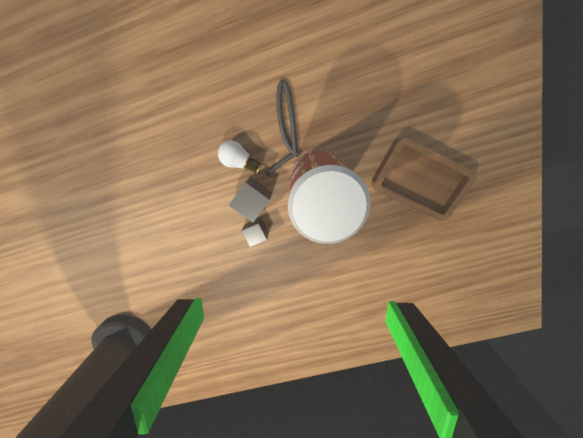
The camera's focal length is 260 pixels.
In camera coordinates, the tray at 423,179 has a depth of 12.5 inches.
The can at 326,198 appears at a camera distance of 8.1 inches.
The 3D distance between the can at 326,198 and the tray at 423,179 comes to 6.9 inches.
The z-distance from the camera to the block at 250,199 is 11.7 inches.
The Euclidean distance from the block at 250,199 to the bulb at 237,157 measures 1.9 inches.
